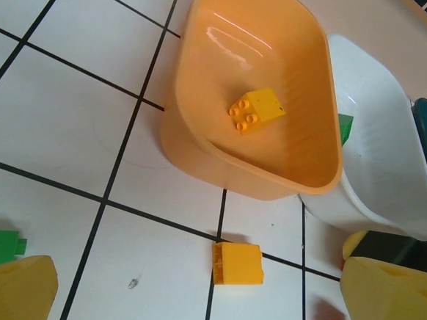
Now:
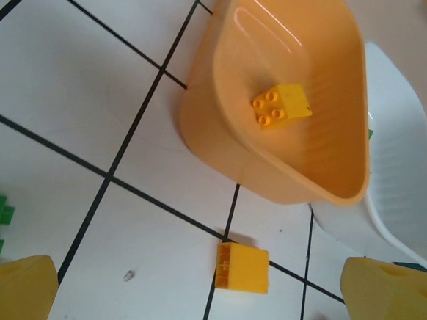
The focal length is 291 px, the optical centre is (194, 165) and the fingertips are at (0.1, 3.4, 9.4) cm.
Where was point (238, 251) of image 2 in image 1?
[229, 249]
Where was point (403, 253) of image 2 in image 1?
[387, 227]
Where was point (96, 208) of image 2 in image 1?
[96, 230]
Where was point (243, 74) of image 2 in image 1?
[217, 87]
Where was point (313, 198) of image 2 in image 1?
[294, 192]
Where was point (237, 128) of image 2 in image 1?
[203, 143]
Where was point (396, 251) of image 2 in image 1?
[380, 226]
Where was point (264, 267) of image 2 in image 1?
[257, 260]
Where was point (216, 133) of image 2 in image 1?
[190, 149]
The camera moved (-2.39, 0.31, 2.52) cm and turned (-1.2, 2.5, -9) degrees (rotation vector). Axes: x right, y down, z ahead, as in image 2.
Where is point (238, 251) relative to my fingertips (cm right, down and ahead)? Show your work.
Same point in image 1: (229, 249)
Lens distortion: small
With the camera's turn undone = (229, 249) rotated by (1.2, -2.5, 9) degrees = (203, 246)
Disparity in x = 203 - 238 = -35 px
Pixels from centre = 203 - 194 = 9 px
Depth = (focal length * move right - pixels from centre * move ahead) / disparity = (291 * (-2.39) - 9 * 2.52) / (-35) = (-695.49 - 22.68) / (-35) = -718.17 / (-35) = 20.5 cm
Right of the camera = (x - centre x) * depth / focal length = (238 - 194) * 20.5 / 291 = 3.1 cm
Down from the camera = (y - centre y) * depth / focal length = (251 - 165) * 20.5 / 291 = 6.1 cm
Offset = (right, down, depth) - fingertips = (3.1, 6.1, 20.5) - (0.1, 3.4, 9.4) = (3.0, 2.7, 11.1) cm
Between the fingers? no
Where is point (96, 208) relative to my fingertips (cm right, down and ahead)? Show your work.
Same point in image 1: (96, 230)
Lens distortion: small
With the camera's turn undone = (96, 230) rotated by (1.2, -2.5, 9) degrees = (73, 207)
Disparity in x = 73 - 96 = -23 px
Pixels from centre = 73 - 194 = -121 px
Depth = (focal length * move right - pixels from centre * move ahead) / disparity = (291 * (-2.39) - (-121) * 2.52) / (-23) = (-695.49 - (-304.92)) / (-23) = -390.57 / (-23) = 17.0 cm
Right of the camera = (x - centre x) * depth / focal length = (96 - 194) * 17.0 / 291 = -5.7 cm
Down from the camera = (y - centre y) * depth / focal length = (208 - 165) * 17.0 / 291 = 2.5 cm
Offset = (right, down, depth) - fingertips = (-5.7, 2.5, 17.0) - (0.1, 3.4, 9.4) = (-5.8, -0.9, 7.6) cm
Between the fingers? no
